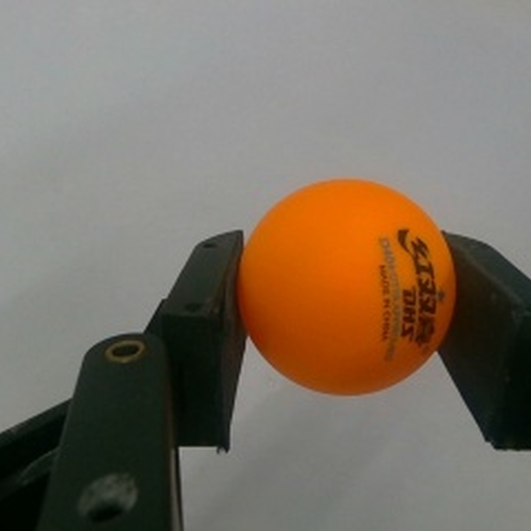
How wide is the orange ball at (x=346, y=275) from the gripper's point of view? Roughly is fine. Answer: Approximately 4 cm.
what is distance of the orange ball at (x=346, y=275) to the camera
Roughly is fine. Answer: Approximately 8 cm.
